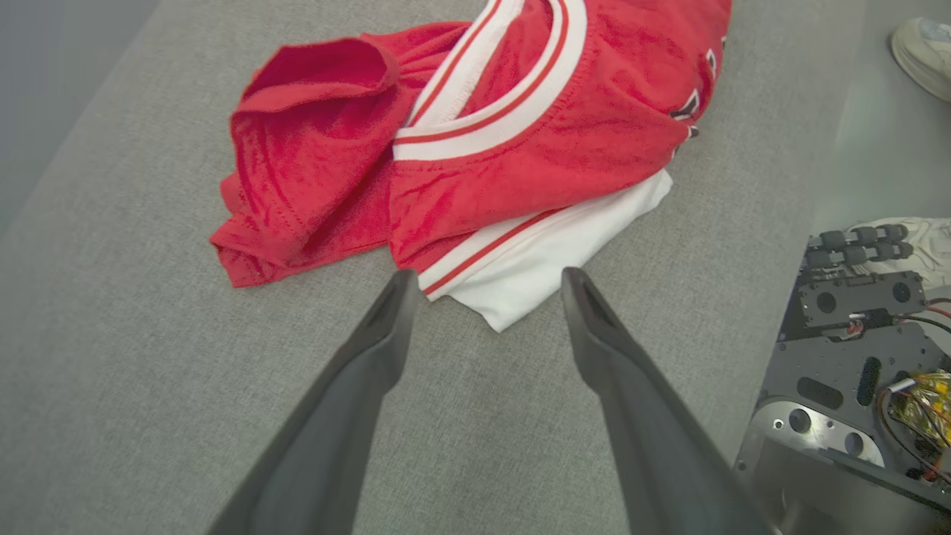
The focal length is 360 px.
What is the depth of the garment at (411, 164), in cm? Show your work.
True size ~ 20.2 cm
Edge pixels: (238, 164), (665, 164)
Size in the image = 665 - 238 = 427 px
Depth = focal length * true size / size in the image = 360 * 20.2 / 427 = 17.0 cm
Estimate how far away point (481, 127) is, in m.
0.180
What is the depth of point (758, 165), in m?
0.230
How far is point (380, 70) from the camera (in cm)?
16.8
